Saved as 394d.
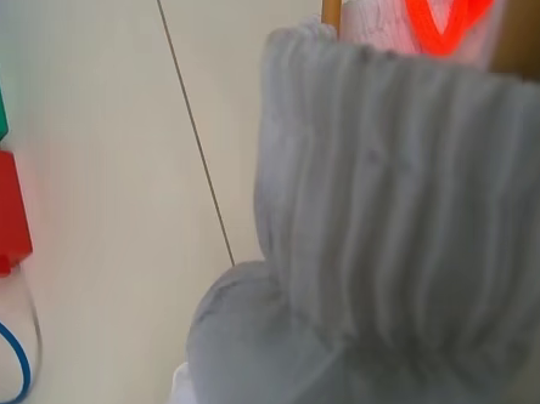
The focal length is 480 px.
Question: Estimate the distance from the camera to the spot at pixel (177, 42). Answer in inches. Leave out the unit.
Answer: 13.1

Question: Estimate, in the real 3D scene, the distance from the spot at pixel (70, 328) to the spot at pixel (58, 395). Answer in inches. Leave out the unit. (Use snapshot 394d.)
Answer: 2.1

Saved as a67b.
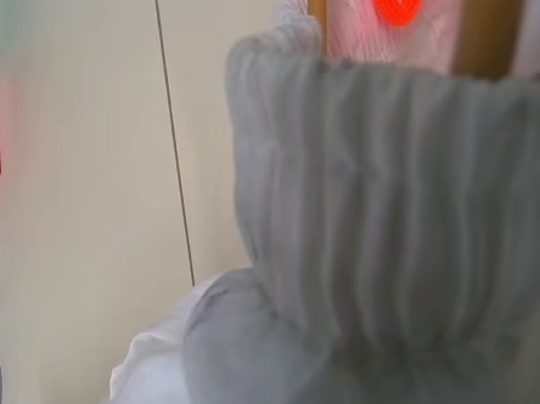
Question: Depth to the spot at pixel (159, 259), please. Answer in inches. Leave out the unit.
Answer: 10.9

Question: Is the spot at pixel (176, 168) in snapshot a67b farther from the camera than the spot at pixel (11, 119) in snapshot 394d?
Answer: No.

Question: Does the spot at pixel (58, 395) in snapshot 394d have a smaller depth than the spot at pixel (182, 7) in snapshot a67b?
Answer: No.

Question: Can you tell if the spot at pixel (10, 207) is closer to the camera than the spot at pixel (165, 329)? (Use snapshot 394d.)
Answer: No.

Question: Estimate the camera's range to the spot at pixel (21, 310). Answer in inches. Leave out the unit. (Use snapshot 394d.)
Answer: 16.6

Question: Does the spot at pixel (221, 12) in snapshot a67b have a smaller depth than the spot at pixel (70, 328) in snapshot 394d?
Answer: Yes.

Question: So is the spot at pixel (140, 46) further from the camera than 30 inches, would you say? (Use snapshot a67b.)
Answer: No.

